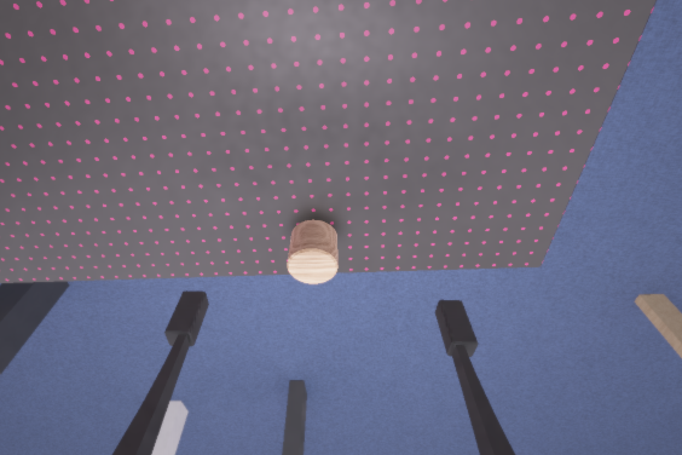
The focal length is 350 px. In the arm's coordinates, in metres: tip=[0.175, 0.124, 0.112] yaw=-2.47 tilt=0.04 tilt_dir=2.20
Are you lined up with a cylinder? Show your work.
Cylinder: at (313, 252)
Going straight down, the gripper lands at: (324, 206)
Offset right in the picture ≈ -0.005 m
Offset up in the picture ≈ -0.010 m
Picture right, in the arm's axes = (cos(yaw), sin(yaw)) = (cos(-2.47), sin(-2.47)) = (-0.783, -0.622)
Picture up, in the arm's axes = (-sin(yaw), cos(yaw)) = (0.622, -0.783)
Move = offset right × picture right + offset up × picture up = -0.005 × (-0.783, -0.622) + (-0.010) × (0.622, -0.783) = (-0.002, 0.011) m
Target = tip + move = (0.175, 0.124) + (-0.002, 0.011) = (0.173, 0.135) m
Length of the move = √((-0.002)² + 0.011²) = 0.011 m
Lined up (within 0.02 m)? 0.011 < 0.02, so yes
